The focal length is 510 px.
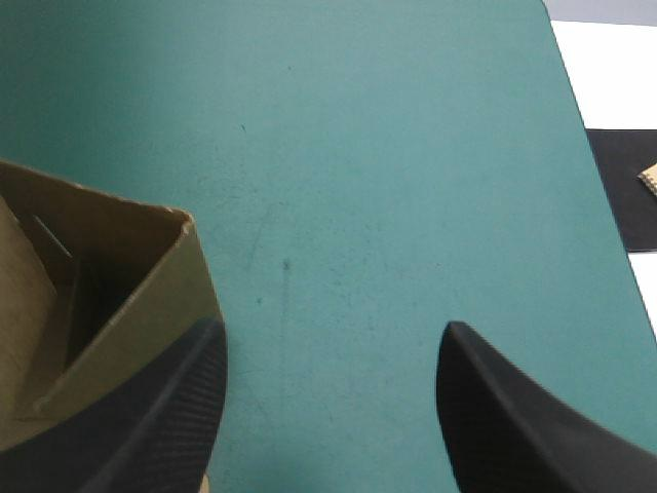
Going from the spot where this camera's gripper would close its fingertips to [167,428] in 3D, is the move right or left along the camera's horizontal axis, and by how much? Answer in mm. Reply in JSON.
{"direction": "left", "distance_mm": 27}

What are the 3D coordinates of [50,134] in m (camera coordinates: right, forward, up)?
(-0.249, 0.461, 0.080)

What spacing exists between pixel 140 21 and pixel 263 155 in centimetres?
20.6

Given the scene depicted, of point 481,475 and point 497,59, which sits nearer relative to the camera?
point 481,475

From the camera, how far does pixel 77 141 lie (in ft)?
1.51

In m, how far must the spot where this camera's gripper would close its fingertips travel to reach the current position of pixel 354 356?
0.29

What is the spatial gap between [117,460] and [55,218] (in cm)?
28.9

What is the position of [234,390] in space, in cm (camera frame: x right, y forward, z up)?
(-7.0, 38.2, -12.6)

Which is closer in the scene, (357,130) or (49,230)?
(49,230)

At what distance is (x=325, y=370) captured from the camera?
396mm

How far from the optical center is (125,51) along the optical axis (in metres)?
0.51

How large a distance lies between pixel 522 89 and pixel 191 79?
0.35m

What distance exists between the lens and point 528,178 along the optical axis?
0.50 m

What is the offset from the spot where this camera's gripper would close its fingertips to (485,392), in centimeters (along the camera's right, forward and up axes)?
(2.7, -3.1, 0.2)

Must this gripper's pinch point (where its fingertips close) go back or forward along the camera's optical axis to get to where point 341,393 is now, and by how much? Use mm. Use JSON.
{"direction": "forward", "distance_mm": 267}

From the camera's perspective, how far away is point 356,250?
444 mm

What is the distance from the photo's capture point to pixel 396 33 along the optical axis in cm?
56.5

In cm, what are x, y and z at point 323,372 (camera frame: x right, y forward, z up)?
(-0.3, 39.5, -11.6)

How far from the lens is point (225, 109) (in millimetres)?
494

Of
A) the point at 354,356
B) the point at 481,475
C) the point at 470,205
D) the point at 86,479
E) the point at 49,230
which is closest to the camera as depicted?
the point at 86,479

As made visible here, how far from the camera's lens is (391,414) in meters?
0.39

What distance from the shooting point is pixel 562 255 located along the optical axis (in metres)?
0.46

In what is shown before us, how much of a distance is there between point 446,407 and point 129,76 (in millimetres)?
479

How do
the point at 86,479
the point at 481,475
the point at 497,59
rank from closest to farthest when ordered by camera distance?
the point at 86,479, the point at 481,475, the point at 497,59

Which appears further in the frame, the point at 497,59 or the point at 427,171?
the point at 497,59

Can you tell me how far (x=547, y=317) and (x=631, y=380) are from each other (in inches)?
3.14

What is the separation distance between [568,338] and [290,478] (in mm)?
252
